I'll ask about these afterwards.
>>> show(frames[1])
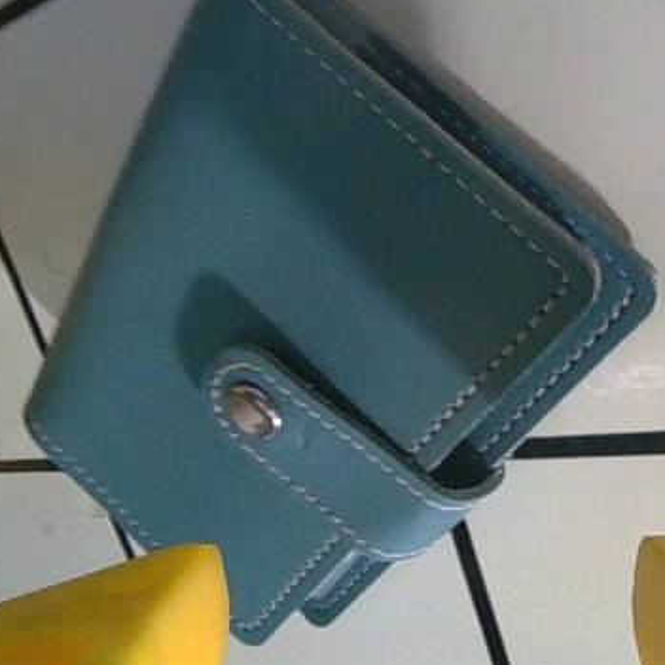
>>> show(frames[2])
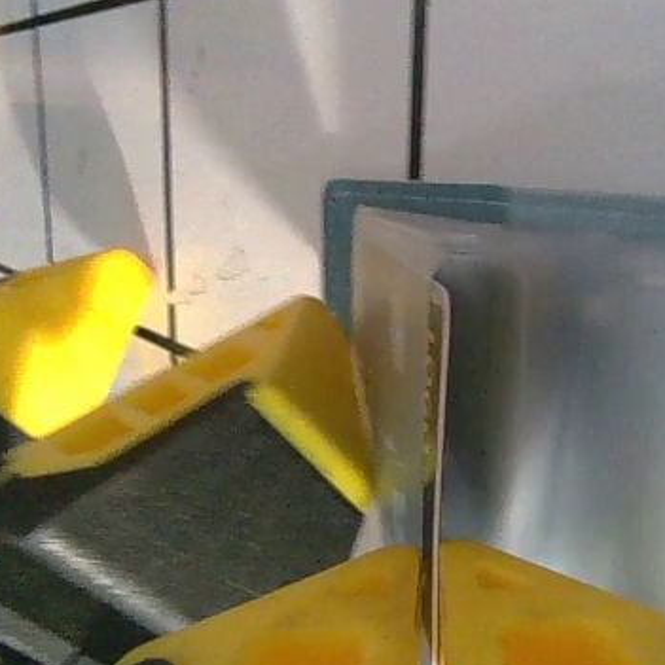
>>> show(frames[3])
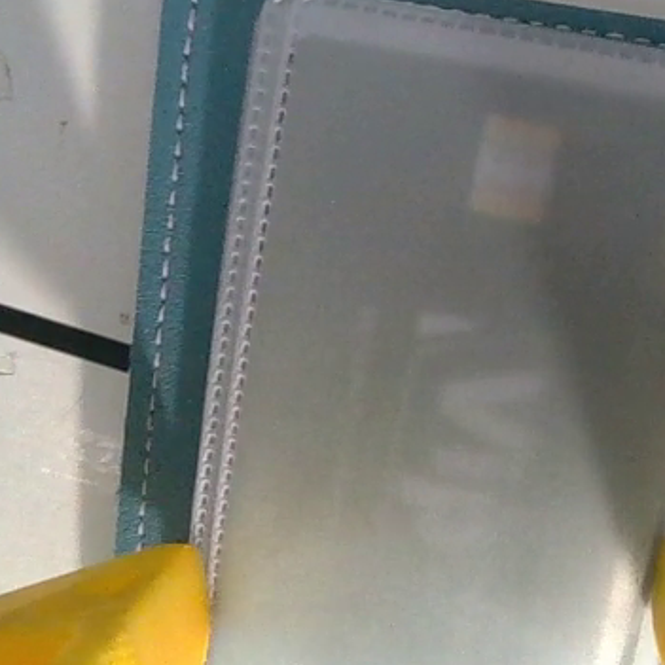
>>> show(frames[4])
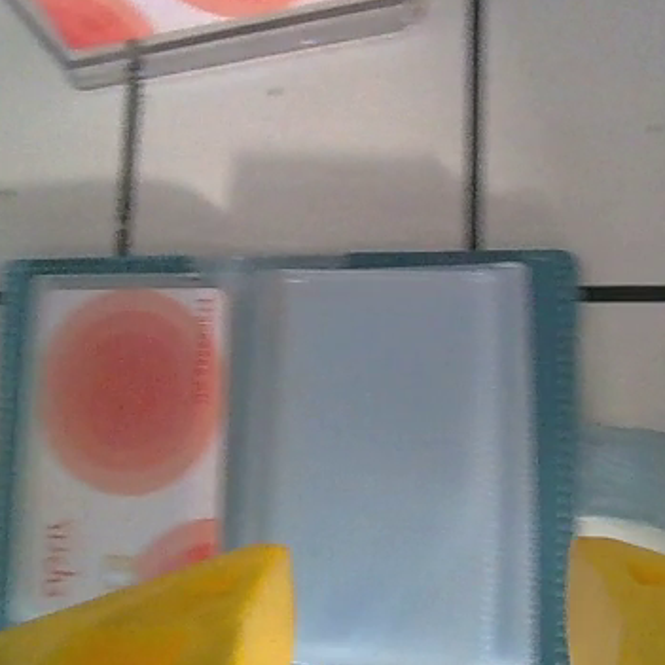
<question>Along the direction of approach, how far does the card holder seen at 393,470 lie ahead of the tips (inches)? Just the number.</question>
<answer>3.0</answer>
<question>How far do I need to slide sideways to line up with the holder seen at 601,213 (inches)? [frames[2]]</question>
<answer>1.0 right</answer>
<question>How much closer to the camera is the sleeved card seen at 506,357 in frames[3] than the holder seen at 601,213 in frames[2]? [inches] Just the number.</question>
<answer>1.0</answer>
